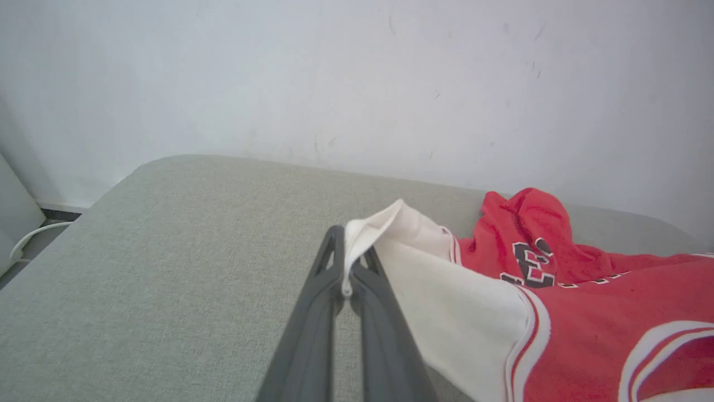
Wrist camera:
(1) How much distance separates the camera from pixel column 255, row 231, in m? Number only.
Solution: 0.344
(2) What's the range from the camera to pixel column 514, row 260, in m? Number only.
Solution: 0.322
(3) what is distance of pixel column 166, row 25 to the camera
Answer in m. Number only.
Solution: 0.490
(4) Which of pixel column 111, row 170 and pixel column 179, row 100 is at the greater distance from the camera?
Solution: pixel column 111, row 170
(5) Give me the range from the camera to pixel column 126, row 187. Answer in m. Number only.
Solution: 0.416
(6) Quick check: how far is pixel column 179, row 100 from pixel column 111, row 170, in m? Number only.
Solution: 0.325
